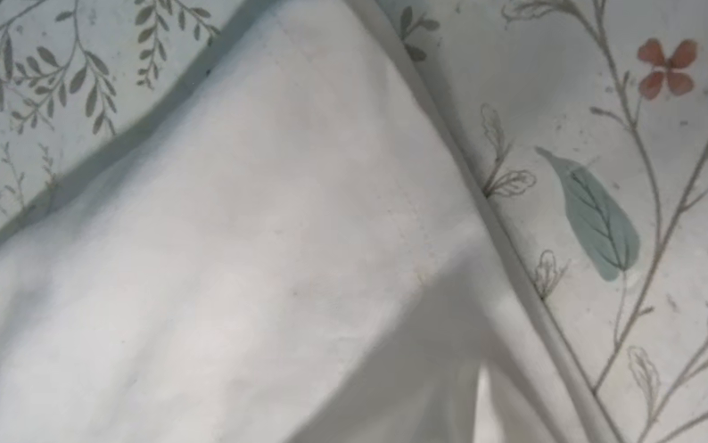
<question>What's the camera depth reading for the cloth at 171,305?</question>
<answer>I'd estimate 18.9 centimetres.</answer>
<question>does pixel 198,86 sit closer to the lens than pixel 632,245 does
Yes or no?</question>
<answer>no</answer>
<question>how much further is pixel 171,326 than pixel 499,17 from the cam</question>
<answer>Estimated 5.1 centimetres.</answer>
